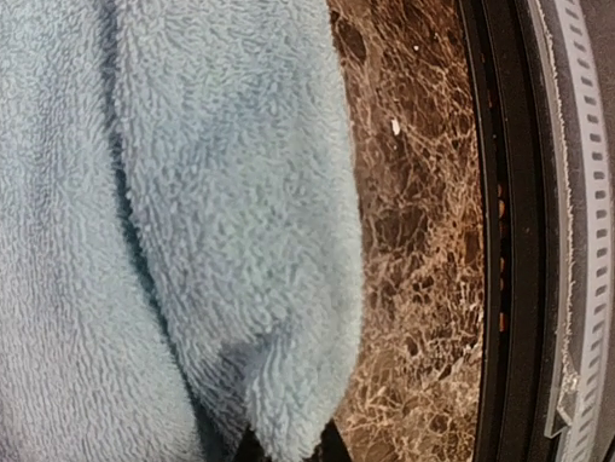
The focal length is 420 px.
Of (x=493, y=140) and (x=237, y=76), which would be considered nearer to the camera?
(x=237, y=76)

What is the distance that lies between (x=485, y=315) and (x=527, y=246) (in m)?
0.04

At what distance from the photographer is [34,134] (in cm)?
8.0

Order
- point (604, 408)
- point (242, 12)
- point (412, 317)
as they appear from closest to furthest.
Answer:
point (242, 12), point (412, 317), point (604, 408)

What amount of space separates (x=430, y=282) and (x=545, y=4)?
17.0cm

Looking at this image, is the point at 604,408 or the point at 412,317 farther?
the point at 604,408

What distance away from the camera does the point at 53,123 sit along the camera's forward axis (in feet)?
0.27

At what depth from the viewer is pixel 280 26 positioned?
4.07 inches

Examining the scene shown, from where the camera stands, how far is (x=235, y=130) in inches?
3.69

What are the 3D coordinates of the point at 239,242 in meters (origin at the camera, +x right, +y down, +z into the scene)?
(-0.015, 0.003, 0.091)

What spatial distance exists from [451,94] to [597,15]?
0.615 ft

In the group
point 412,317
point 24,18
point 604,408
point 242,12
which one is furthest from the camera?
point 604,408

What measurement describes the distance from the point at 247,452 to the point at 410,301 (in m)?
0.08

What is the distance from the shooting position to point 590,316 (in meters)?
0.19

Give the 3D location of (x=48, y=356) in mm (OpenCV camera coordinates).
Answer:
(-61, 31, 83)

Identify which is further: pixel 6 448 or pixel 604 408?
pixel 604 408

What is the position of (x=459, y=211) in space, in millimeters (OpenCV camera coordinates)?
(57, -7, 147)

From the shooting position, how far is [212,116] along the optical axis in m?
0.09

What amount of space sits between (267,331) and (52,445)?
0.07m

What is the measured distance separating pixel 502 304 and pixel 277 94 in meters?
0.12

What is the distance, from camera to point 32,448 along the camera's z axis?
79 millimetres

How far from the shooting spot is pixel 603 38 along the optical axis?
8.37 inches

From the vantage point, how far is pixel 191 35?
0.09 metres
